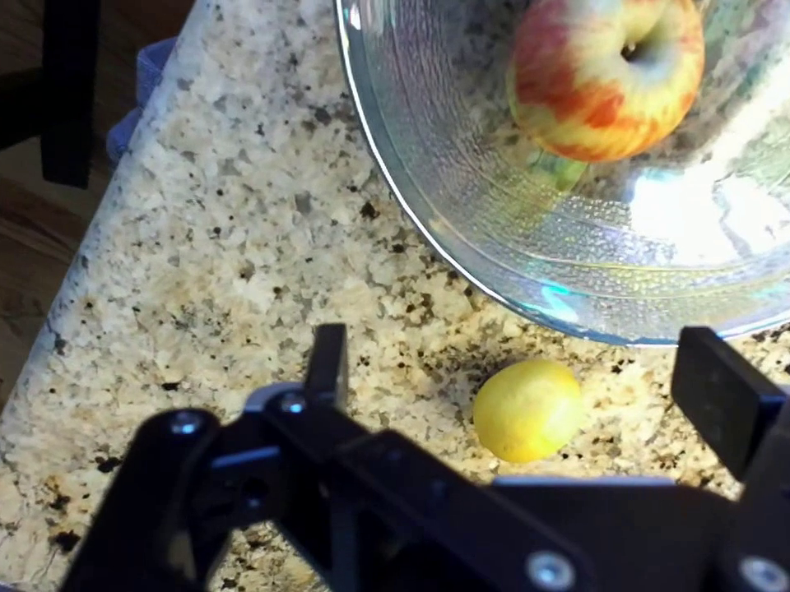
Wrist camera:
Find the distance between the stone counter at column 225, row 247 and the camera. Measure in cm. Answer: Close to 34.4 cm.
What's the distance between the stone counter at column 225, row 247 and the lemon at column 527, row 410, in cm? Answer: Straight line: 19.7 cm.
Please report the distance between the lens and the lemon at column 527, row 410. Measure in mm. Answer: It's 349 mm away.
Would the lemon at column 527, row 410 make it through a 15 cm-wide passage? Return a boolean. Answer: True
